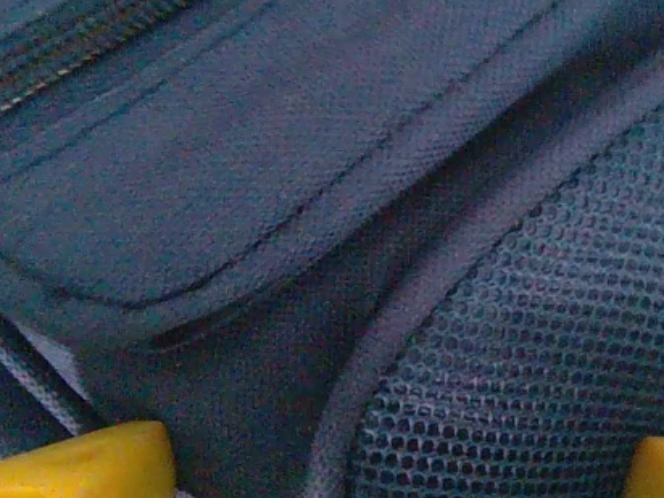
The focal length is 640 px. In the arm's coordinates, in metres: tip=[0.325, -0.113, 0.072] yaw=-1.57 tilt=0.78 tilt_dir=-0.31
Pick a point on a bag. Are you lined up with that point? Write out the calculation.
Bag: at (406, 168)
Where the gripper would land if it went straight down: (407, 460)
Gap right in the picture ≈ -0.004 m
Gap up in the picture ≈ 0.041 m
Picture right, in the arm's axes = (cos(yaw), sin(yaw)) = (cos(-1.57), sin(-1.57)) = (0.001, -1.000)
Picture up, in the arm's axes = (-sin(yaw), cos(yaw)) = (1.000, 0.001)
Move = gap right · picture right + gap up · picture up = -0.004 · (0.001, -1.000) + 0.041 · (1.000, 0.001) = (0.041, 0.004) m
New position = tip + move = (0.325, -0.113) + (0.041, 0.004) = (0.366, -0.109) m
Distance to move = √(0.041² + 0.004²) = 0.041 m
Lined up (within 0.02 m)? 0.041 ≥ 0.02, so no
